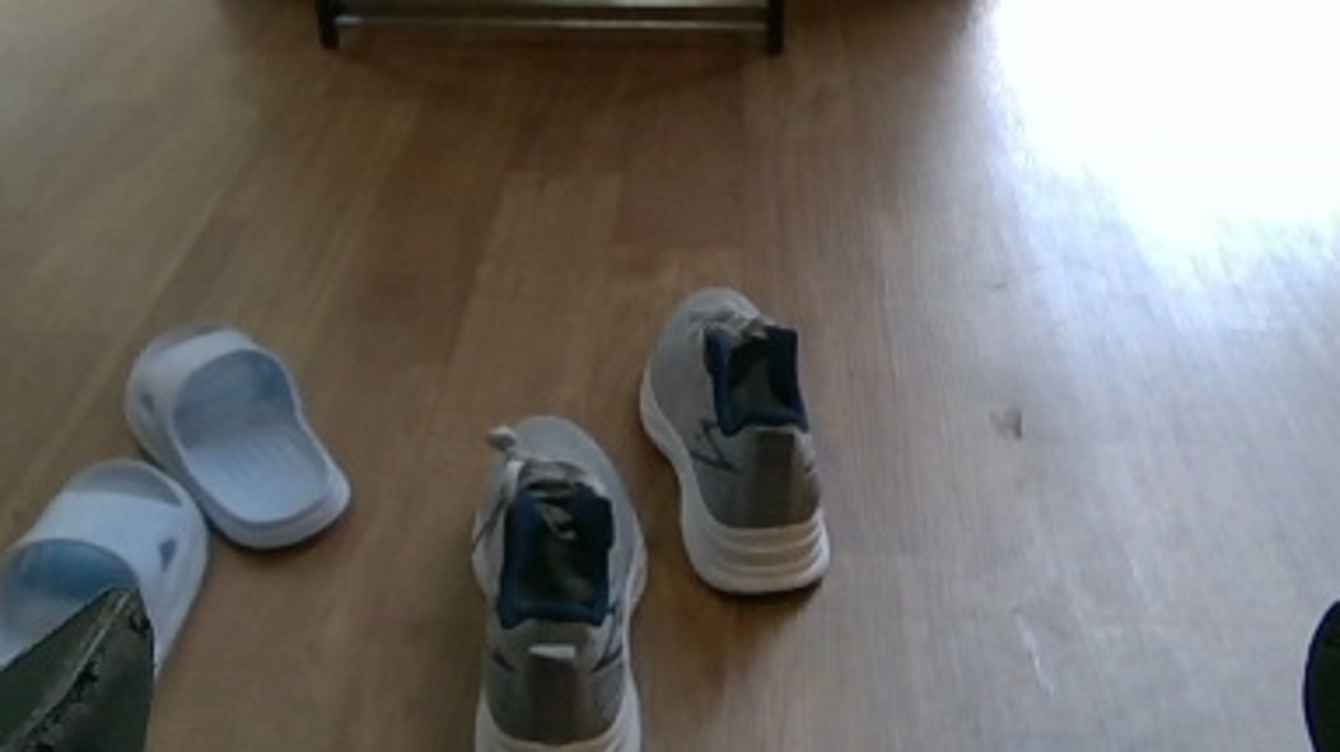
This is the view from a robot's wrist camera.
How wide should I open the fingers to get around the pale blue-white foam slide at pixel (215, 410)? Use a full sentence. The breadth of the pale blue-white foam slide at pixel (215, 410) is about 9.4 cm.
depth of the pale blue-white foam slide at pixel (215, 410)
Use a full sentence. From the viewpoint of this photo, the pale blue-white foam slide at pixel (215, 410) is 89.4 cm away.
